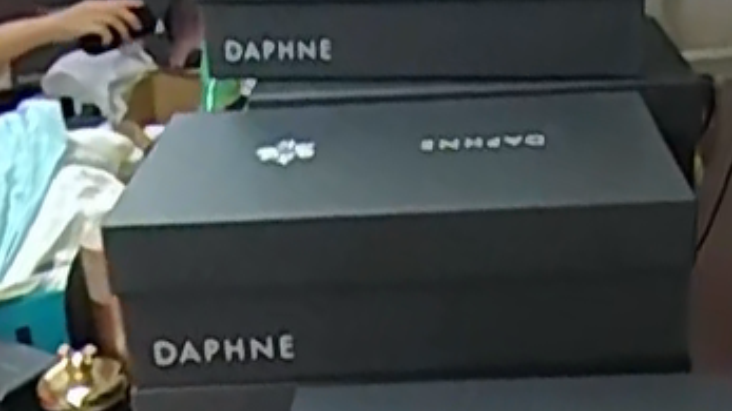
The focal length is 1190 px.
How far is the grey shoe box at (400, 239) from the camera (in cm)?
69.1
